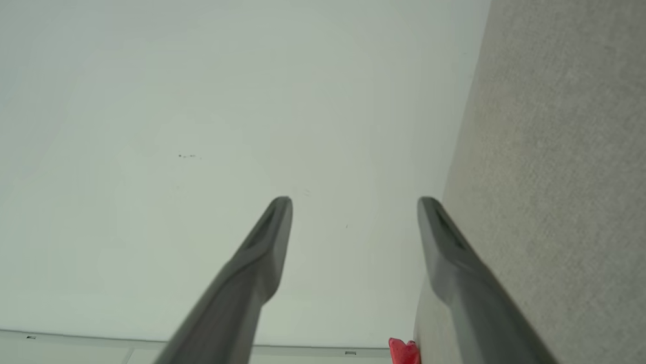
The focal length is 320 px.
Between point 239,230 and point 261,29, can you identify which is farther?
point 239,230

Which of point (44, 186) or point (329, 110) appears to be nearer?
point (329, 110)

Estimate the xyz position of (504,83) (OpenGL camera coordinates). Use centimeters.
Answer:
(16.3, 8.9, -27.0)

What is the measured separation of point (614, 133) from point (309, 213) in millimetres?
644

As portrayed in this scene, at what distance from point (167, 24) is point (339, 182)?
1.382 ft

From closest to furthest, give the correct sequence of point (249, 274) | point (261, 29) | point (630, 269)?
point (249, 274)
point (630, 269)
point (261, 29)

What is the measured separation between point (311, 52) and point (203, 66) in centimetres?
19.5

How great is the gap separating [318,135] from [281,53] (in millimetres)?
164

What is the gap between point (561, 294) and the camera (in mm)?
183

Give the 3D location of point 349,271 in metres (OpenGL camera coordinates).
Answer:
(0.074, -0.248, -0.871)

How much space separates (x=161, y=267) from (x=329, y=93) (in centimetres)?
70.4

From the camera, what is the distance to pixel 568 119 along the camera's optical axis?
18.1 centimetres

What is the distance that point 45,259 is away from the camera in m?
0.93

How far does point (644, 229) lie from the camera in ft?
0.43

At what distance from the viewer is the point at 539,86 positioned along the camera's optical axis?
21.3 centimetres

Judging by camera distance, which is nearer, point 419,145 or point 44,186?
point 419,145

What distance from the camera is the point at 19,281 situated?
1.00 m

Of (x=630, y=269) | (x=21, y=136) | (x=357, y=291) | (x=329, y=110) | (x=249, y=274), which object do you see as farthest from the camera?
(x=357, y=291)

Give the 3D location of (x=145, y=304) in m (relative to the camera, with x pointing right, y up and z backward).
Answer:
(-0.564, -0.390, -1.036)

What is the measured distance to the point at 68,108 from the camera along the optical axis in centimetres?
65.3

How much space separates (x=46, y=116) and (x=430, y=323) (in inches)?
32.90

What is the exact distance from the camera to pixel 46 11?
0.55 meters

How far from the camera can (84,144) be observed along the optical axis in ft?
2.30
